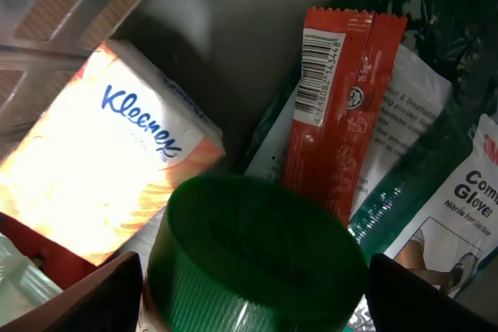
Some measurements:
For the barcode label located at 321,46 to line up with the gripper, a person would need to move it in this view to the left.
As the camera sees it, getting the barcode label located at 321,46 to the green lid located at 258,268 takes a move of 0.9 inches left, 2.7 inches down and 1.1 inches back.
